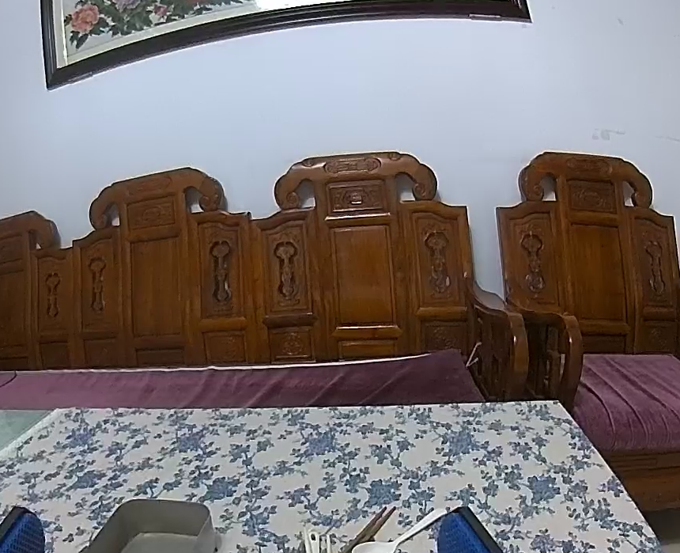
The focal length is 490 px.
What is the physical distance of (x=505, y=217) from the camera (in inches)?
60.45

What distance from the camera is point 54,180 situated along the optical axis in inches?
66.01

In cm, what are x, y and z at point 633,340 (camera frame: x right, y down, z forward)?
(101.2, 15.4, 143.7)

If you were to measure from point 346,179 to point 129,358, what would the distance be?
0.972 meters

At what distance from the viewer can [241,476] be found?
0.662 meters

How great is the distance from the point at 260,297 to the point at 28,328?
978 millimetres

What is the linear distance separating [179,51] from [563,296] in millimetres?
1543

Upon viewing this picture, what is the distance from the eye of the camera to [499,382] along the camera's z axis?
1.075 m

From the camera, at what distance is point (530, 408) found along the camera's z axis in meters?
0.846

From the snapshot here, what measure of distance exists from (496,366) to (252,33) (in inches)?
51.81

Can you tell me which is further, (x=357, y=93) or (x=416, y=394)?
(x=357, y=93)

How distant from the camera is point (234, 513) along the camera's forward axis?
56.9 centimetres

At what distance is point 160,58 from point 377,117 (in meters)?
0.802

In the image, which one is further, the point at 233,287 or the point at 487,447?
the point at 233,287

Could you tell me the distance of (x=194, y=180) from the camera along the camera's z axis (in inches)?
63.39

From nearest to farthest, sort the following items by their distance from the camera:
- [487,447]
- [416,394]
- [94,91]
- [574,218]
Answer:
[487,447]
[416,394]
[574,218]
[94,91]

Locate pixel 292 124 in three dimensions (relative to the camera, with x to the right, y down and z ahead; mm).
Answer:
(-139, -516, 1591)

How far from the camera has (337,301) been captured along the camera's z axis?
1.550 metres

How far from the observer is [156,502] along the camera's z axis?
0.511 m

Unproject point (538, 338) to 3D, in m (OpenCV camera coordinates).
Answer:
(0.488, 0.127, 1.118)

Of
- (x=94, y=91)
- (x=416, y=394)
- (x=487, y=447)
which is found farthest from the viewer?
(x=94, y=91)

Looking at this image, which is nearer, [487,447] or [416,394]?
[487,447]

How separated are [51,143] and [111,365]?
0.936 m
